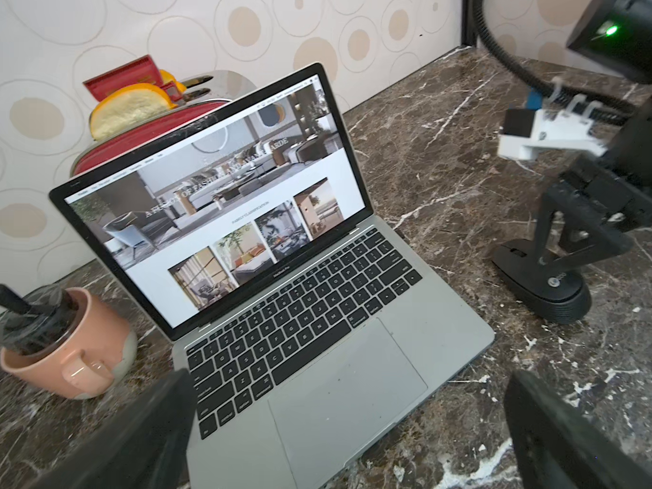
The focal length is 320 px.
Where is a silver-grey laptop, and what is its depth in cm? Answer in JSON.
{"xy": [317, 327], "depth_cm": 36.1}
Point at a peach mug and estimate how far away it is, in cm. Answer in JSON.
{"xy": [84, 367], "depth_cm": 31.0}
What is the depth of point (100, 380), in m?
0.326
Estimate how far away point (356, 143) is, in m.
0.613
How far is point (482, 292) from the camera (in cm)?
35.5
